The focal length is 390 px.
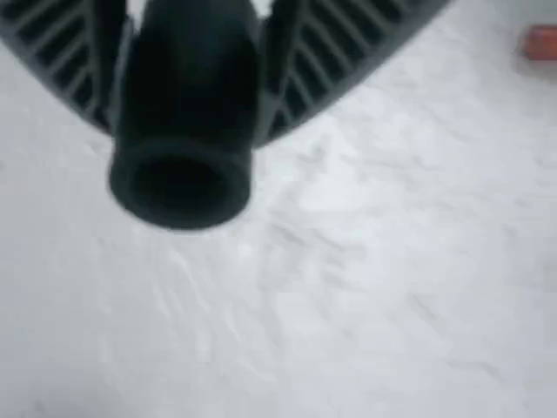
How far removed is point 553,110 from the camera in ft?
0.556

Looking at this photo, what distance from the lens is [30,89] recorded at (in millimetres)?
199

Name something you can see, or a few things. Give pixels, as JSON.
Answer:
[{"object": "sleeve", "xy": [181, 166]}]

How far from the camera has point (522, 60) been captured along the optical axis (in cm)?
16.4
